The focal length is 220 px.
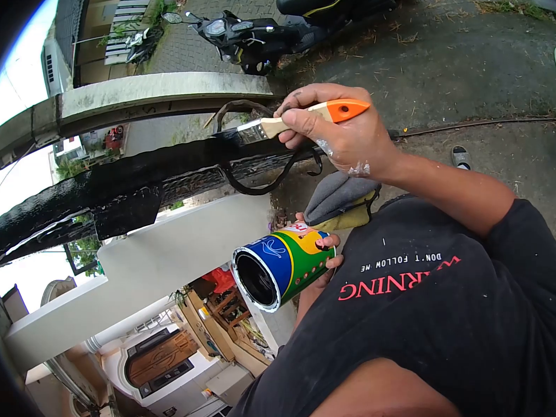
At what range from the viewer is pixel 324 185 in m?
0.36

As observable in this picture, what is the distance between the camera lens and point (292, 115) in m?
0.18

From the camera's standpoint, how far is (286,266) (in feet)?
0.86

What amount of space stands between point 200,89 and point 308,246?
1413 millimetres

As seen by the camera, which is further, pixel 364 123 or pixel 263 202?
pixel 263 202

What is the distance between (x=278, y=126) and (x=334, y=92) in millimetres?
67

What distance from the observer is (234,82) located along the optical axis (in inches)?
56.75

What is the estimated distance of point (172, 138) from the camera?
4.21m

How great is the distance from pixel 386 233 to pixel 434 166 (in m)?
0.14

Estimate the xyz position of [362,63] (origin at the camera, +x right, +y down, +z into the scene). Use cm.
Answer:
(60.4, -110.2, 127.5)

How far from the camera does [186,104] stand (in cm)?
129.2

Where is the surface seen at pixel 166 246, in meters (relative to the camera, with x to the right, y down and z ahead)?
(-0.755, 0.248, 1.308)

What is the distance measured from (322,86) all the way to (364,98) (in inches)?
1.50

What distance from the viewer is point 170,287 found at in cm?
137.2

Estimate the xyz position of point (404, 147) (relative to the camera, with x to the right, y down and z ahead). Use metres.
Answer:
(0.778, -0.387, 1.149)

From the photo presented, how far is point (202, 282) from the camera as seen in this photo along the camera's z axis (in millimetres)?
2219

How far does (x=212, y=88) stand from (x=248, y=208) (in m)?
0.95

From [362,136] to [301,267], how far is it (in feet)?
0.59

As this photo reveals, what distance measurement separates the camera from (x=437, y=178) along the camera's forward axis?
181mm
